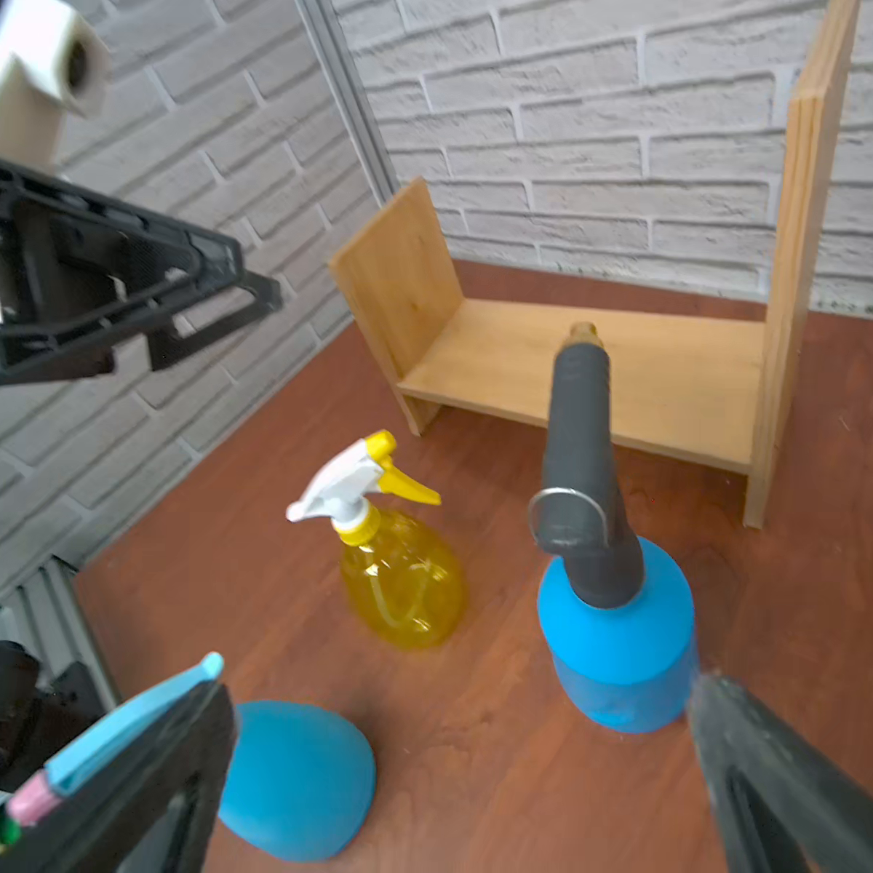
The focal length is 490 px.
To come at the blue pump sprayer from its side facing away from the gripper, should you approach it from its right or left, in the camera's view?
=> right
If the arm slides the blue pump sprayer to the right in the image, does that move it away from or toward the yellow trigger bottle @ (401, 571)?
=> away from
